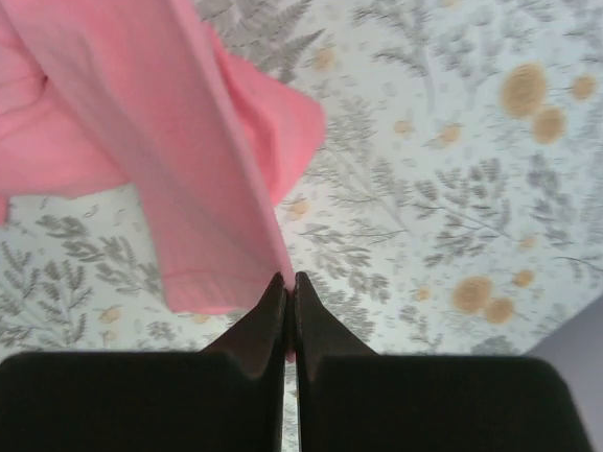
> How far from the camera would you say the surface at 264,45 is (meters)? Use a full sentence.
The depth of the surface at 264,45 is 0.266 m.
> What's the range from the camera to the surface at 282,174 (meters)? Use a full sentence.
The surface at 282,174 lies at roughly 0.275 m from the camera.
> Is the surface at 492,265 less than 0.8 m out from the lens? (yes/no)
Yes
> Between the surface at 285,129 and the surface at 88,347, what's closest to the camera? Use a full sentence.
The nearer to the camera, of the surface at 285,129 and the surface at 88,347, is the surface at 285,129.
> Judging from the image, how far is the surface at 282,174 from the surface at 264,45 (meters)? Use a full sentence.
Measured point to point, the surface at 282,174 and the surface at 264,45 are 0.085 m apart.
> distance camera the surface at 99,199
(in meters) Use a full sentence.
By my estimate, the surface at 99,199 is 0.279 m from the camera.
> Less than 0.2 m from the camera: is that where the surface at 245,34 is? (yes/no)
No
